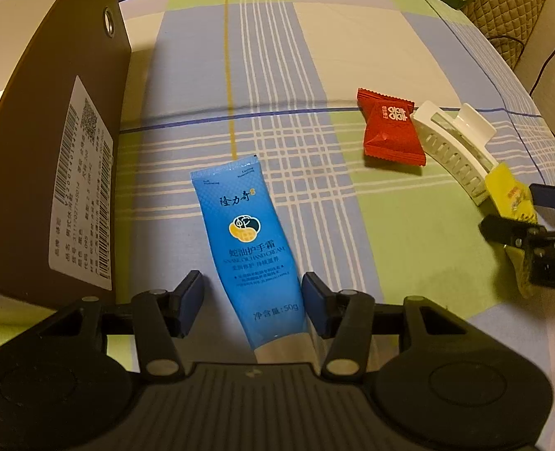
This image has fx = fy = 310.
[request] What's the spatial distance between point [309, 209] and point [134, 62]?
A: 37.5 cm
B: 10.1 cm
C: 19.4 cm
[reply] C
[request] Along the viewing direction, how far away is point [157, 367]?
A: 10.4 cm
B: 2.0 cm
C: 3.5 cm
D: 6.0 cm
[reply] D
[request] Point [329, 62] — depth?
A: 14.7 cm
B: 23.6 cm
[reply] B
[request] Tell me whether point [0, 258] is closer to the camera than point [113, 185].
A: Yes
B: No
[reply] A
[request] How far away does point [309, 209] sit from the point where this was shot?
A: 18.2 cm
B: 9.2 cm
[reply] A
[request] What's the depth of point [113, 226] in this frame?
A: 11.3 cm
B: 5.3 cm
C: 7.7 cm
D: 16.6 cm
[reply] D
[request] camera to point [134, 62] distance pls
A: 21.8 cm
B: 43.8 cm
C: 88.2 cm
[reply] A
